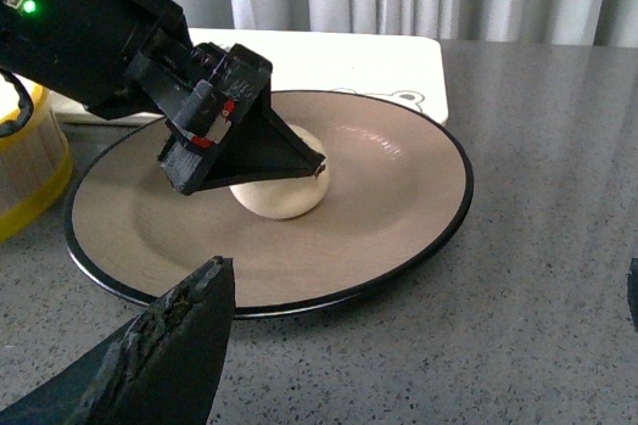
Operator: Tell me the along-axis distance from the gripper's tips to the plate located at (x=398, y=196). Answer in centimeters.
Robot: 16.9
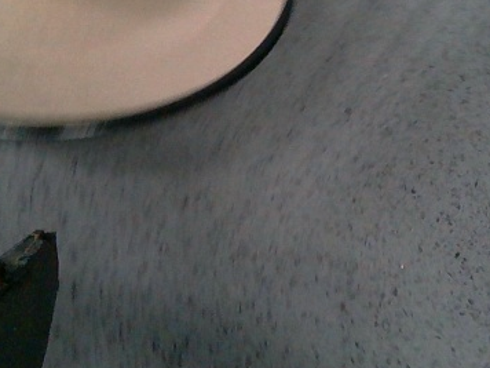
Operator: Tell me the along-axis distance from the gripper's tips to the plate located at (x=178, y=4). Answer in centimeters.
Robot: 17.9
